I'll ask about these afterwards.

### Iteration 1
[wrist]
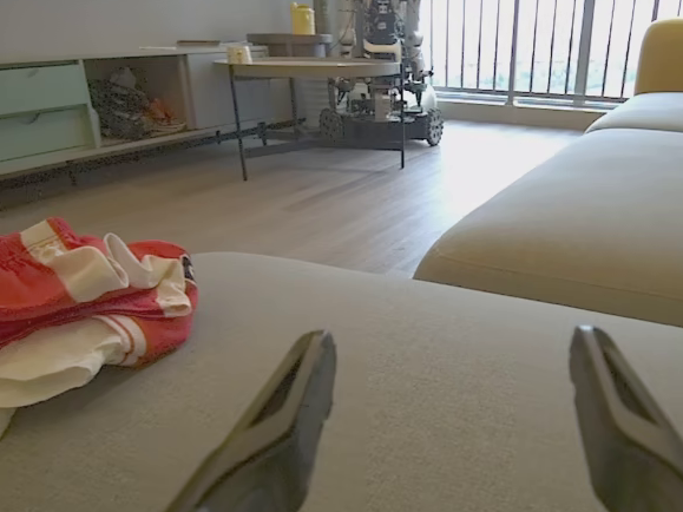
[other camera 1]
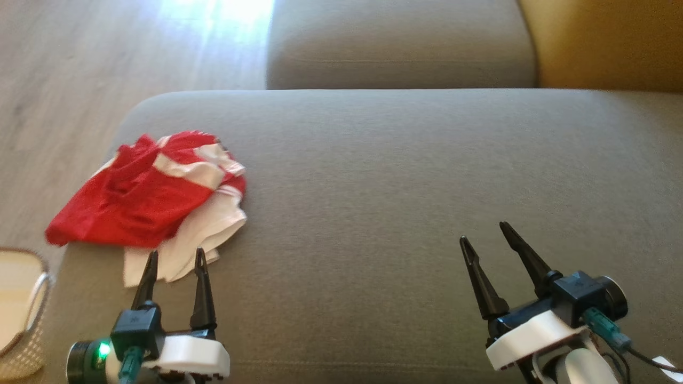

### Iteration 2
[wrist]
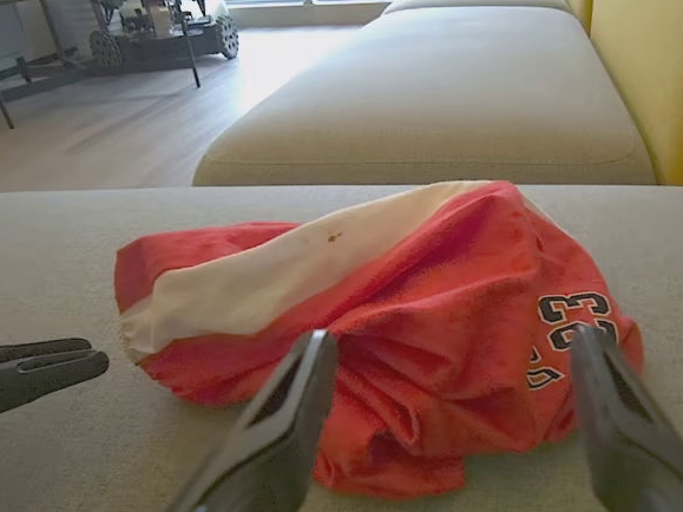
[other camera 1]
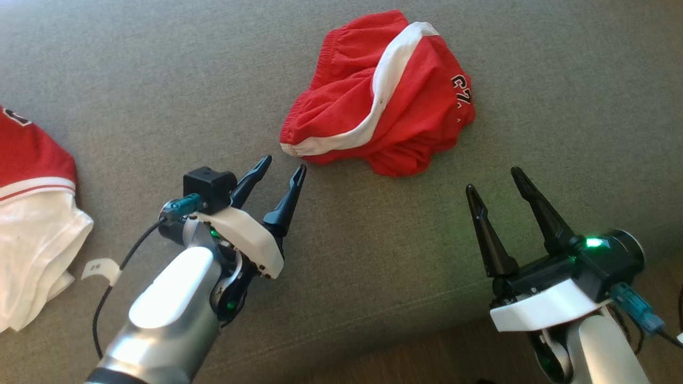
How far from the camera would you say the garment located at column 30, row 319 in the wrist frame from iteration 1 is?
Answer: 1.4 ft
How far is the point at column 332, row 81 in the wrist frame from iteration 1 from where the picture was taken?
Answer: 11.4 ft
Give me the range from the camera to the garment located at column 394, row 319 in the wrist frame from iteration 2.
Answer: 0.7 ft
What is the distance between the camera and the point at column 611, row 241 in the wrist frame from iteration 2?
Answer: 1.2 ft
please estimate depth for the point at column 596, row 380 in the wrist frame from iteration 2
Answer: 0.3 ft
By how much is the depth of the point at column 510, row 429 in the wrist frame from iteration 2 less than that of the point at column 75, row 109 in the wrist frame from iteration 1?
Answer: 7.3 ft
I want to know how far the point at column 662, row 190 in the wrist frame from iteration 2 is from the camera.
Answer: 1.4 ft
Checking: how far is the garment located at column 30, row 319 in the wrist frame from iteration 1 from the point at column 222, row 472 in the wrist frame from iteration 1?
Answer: 1.3 ft
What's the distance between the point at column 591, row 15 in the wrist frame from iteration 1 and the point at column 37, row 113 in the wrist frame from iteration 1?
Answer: 10.7 ft
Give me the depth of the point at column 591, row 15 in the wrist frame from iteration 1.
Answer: 12.3 ft
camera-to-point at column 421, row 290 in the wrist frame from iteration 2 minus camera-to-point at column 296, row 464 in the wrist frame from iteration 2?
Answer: 0.4 ft
